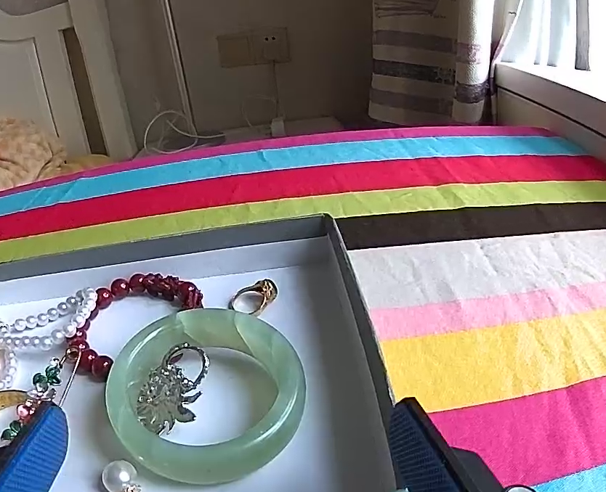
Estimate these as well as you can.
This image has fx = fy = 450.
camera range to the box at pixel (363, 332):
18 cm
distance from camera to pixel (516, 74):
57 cm
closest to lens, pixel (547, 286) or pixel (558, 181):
Pixel (547, 286)
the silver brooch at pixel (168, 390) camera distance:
17 cm
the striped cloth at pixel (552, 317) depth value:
21 cm
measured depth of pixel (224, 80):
108 cm
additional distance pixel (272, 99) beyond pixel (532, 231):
82 cm
